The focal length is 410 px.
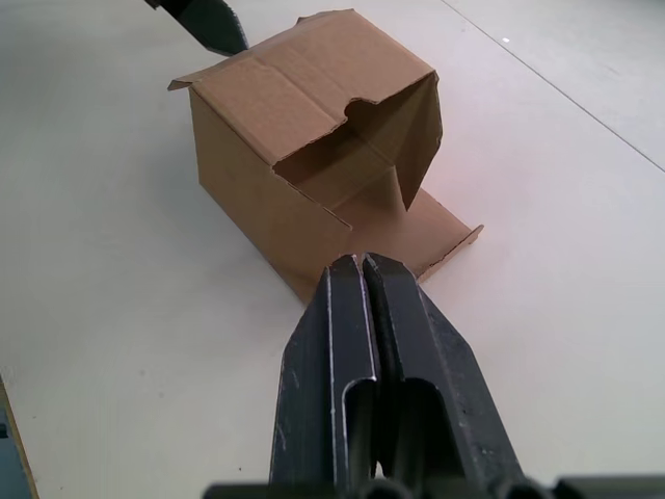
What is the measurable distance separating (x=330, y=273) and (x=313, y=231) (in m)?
0.109

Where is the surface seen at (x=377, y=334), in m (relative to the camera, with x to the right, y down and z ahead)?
(0.007, 0.014, 0.067)

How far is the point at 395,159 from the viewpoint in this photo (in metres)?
0.262

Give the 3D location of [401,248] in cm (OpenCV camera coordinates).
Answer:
(4.0, 0.1, 24.0)

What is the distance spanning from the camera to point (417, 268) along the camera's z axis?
0.239m

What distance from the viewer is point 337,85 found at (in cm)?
19.6

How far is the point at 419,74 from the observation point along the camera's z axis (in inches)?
8.74

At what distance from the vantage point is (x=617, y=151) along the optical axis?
1.098 ft

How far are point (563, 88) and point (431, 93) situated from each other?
0.227m

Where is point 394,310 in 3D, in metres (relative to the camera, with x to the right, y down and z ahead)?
(0.010, 0.010, 0.068)

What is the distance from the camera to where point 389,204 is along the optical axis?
0.827 ft

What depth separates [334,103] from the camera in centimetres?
19.0

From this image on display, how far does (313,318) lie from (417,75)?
0.628ft

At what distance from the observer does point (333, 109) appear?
0.189m

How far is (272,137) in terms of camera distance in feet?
0.583

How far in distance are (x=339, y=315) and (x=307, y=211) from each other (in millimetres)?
121

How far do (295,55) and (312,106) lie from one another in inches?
1.51

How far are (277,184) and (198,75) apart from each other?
0.077 meters
